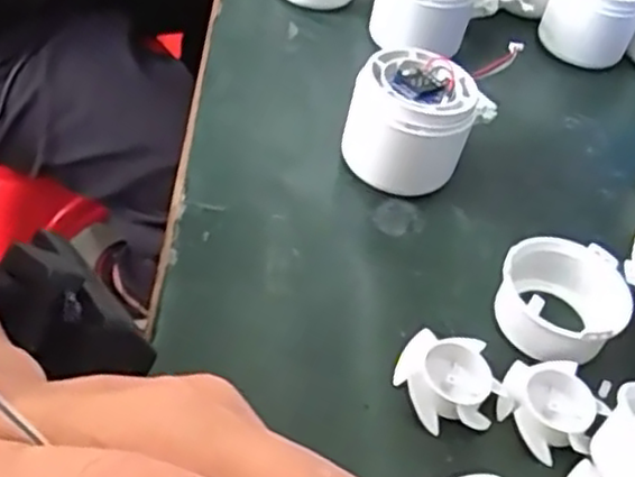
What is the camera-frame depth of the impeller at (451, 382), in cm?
29.7
